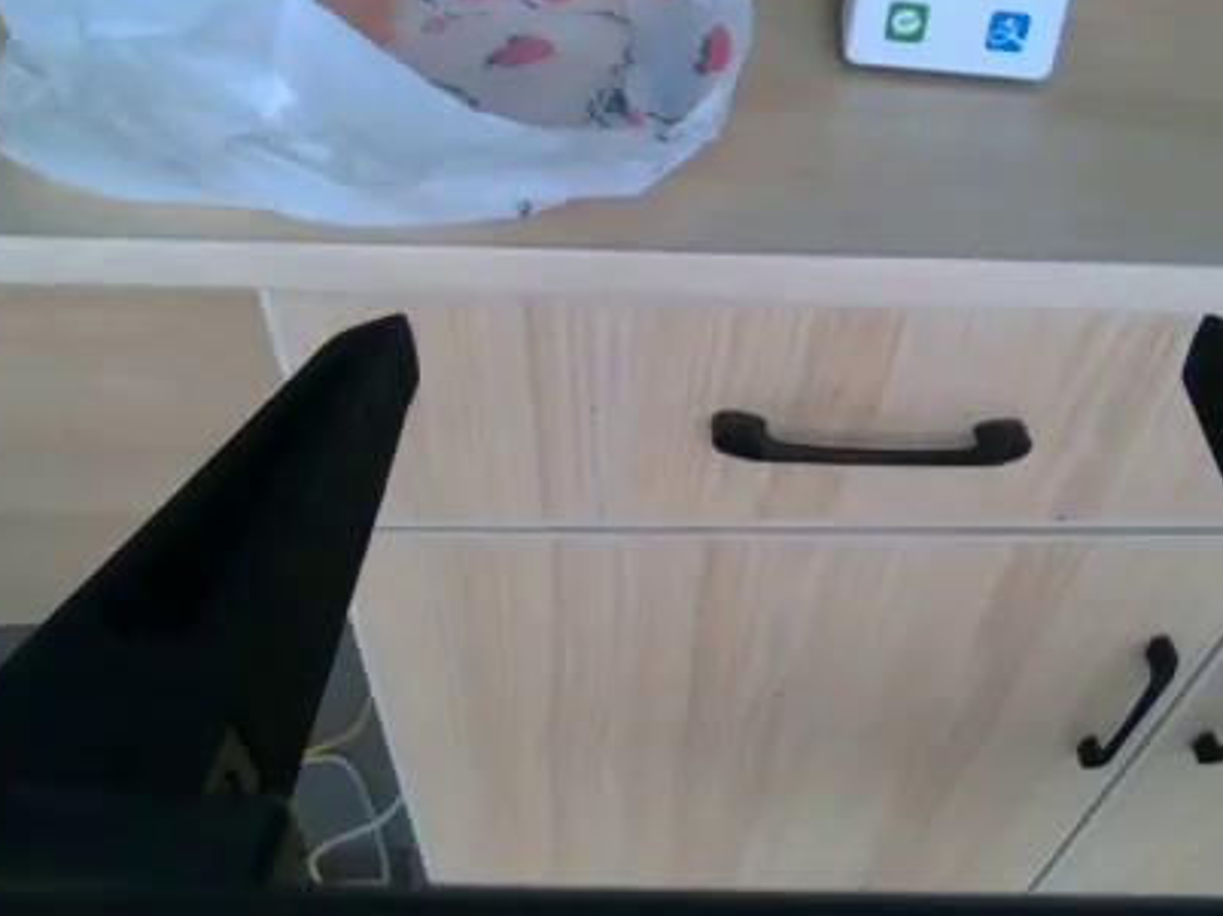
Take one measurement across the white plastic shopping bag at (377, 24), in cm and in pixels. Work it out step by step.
Physical size ≈ 25.9 cm
Opposite edges: (1, 24), (752, 24)
Apparent size = 752 - 1 = 751 px
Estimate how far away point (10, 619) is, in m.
1.239
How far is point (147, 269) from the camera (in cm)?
33.7
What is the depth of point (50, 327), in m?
0.942
